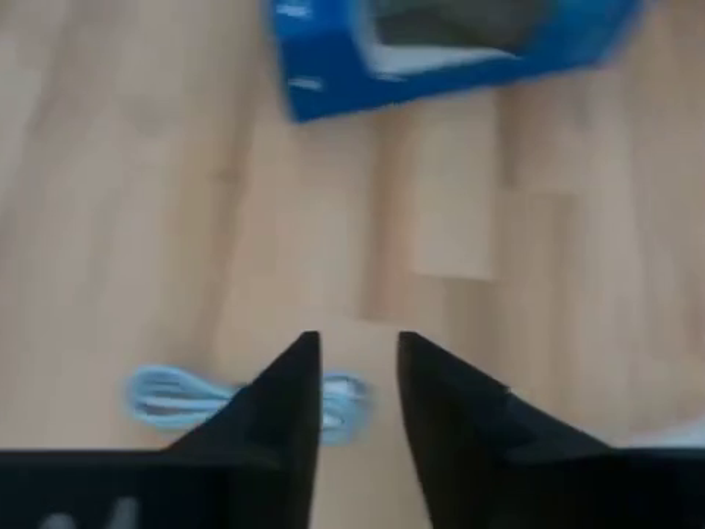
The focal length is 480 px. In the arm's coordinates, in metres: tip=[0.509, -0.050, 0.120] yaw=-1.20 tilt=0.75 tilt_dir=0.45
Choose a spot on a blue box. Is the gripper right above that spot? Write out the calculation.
Blue box: pixel (347, 74)
Where the gripper would land: (361, 402)
Error right in the picture ≈ -0.003 m
Error up in the picture ≈ 0.157 m
Picture right, in the arm's axes = (cos(yaw), sin(yaw)) = (cos(-1.20), sin(-1.20)) = (0.362, -0.932)
Picture up, in the arm's axes = (-sin(yaw), cos(yaw)) = (0.932, 0.362)
Move = error right * picture right + error up * picture up = -0.003 * (0.362, -0.932) + 0.157 * (0.932, 0.362) = (0.145, 0.060) m
Target = tip + move = (0.509, -0.050) + (0.145, 0.060) = (0.654, 0.010) m
Distance to move = sqrt(0.145^2 + 0.060^2) = 0.157 m
Lined up (within 0.02 m)? 0.157 >= 0.02, so no
